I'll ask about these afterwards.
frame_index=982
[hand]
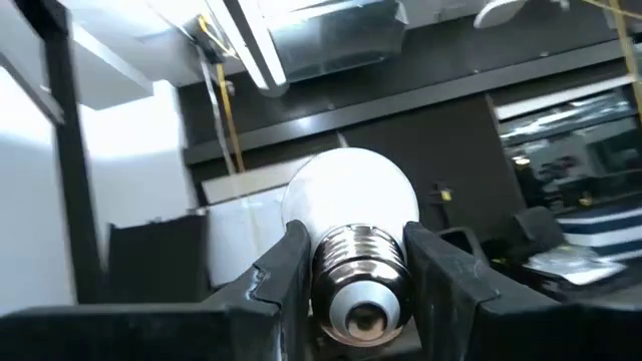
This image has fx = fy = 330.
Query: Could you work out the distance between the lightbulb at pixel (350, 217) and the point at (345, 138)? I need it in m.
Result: 3.05 m.
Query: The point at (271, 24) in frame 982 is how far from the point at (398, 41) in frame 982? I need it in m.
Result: 1.18 m.
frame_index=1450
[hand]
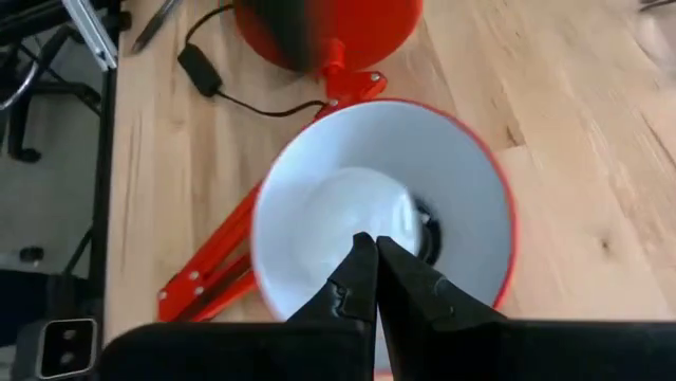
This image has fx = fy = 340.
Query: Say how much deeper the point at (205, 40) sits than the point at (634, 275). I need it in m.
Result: 0.16 m.
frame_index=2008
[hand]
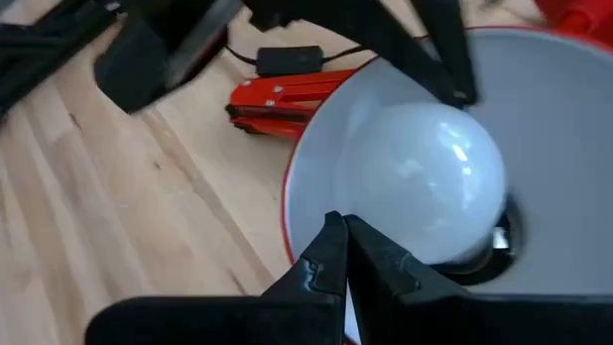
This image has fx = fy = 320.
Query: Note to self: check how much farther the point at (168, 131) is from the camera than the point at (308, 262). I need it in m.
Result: 0.23 m.
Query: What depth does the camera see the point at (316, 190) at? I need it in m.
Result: 0.14 m.
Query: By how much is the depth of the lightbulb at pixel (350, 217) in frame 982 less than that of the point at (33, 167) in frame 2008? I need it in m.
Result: 0.24 m.
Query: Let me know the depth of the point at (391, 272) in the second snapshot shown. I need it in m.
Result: 0.08 m.
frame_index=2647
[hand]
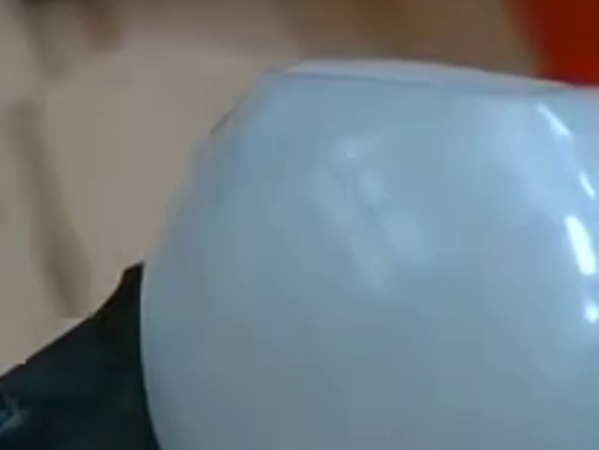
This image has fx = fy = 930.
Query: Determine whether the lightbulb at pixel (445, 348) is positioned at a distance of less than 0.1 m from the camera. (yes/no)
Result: Yes.
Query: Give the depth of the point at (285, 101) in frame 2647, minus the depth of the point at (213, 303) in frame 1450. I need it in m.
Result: -0.20 m.
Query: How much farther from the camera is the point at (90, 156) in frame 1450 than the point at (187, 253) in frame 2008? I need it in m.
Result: 1.12 m.
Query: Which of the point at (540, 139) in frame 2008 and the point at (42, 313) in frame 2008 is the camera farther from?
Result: The point at (42, 313) in frame 2008.
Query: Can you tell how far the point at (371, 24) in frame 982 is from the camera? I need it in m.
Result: 2.44 m.
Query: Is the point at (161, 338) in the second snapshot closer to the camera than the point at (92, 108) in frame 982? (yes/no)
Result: Yes.
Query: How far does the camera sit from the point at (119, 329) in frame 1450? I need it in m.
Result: 0.31 m.
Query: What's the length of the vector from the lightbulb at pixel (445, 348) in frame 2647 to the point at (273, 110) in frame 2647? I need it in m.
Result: 0.03 m.
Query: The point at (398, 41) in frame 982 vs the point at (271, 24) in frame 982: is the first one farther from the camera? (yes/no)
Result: Yes.
